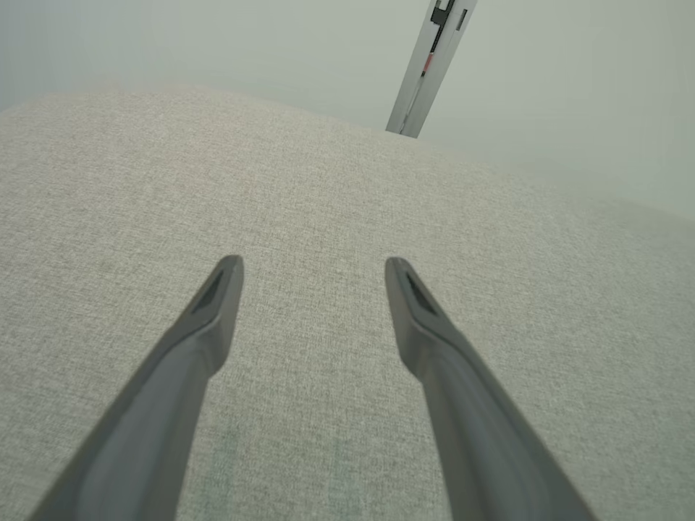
1. Find the distance between the spot at (555, 201) and the camera. [inches] Reply in plain English.
The range from the camera to the spot at (555, 201) is 15.6 in.
2. Report the depth value at the spot at (359, 393). [inches] Reply in plain English.
In this image, the depth of the spot at (359, 393) is roughly 7.0 in.
3. Tell me the depth offset from the spot at (250, 461) to the table at pixel (57, 218). [inches] Reply in plain English.
The extra depth of the table at pixel (57, 218) over the spot at (250, 461) is 1.9 in.
4. The spot at (305, 129) is how far from the table at pixel (57, 218)? [inches] Reply in plain English.
Measured point to point, the table at pixel (57, 218) and the spot at (305, 129) are 9.8 in apart.
